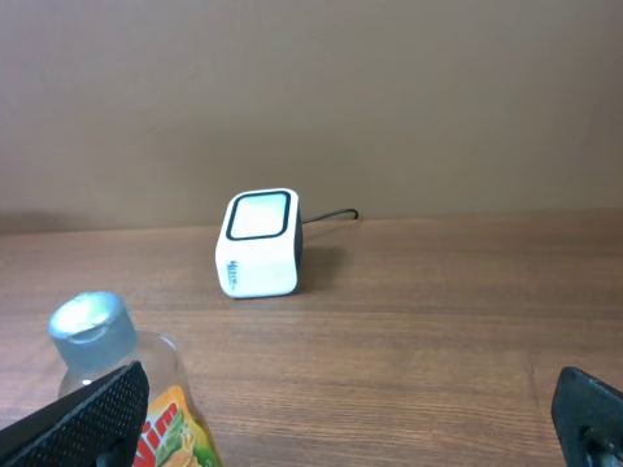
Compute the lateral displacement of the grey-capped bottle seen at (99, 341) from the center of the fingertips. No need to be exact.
Left by 4 inches
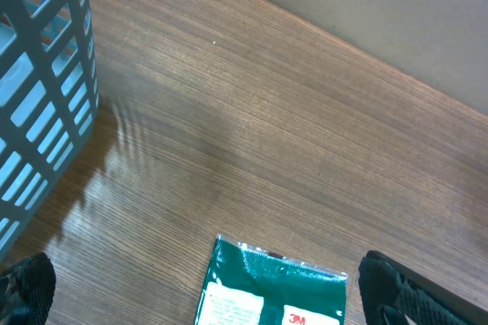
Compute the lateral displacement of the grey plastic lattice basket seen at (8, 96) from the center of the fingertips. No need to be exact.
Left by 4 inches
